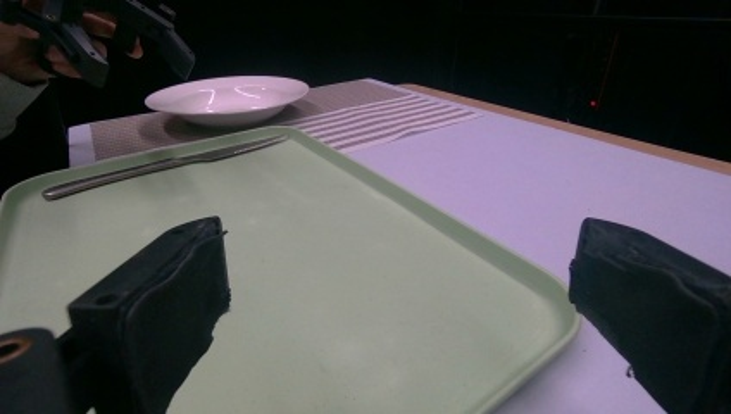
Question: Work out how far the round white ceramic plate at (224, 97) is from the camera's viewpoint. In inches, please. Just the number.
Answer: 23

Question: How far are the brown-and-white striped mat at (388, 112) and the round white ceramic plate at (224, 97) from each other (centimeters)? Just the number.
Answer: 26

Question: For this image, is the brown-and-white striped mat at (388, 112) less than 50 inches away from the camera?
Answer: yes

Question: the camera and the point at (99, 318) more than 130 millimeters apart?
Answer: no

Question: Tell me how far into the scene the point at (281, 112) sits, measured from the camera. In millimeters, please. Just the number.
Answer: 548

